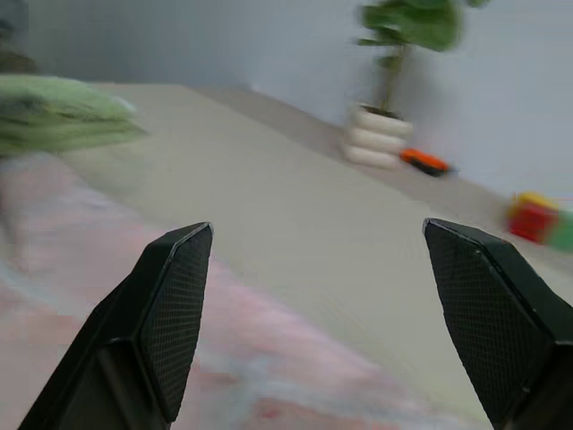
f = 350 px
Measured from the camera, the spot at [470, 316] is 7.8 centimetres away.
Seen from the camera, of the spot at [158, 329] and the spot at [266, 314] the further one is the spot at [266, 314].
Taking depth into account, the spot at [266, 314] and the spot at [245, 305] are 1.5 centimetres apart.
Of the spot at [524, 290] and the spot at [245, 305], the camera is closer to the spot at [524, 290].
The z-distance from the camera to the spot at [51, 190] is 29.4 centimetres.
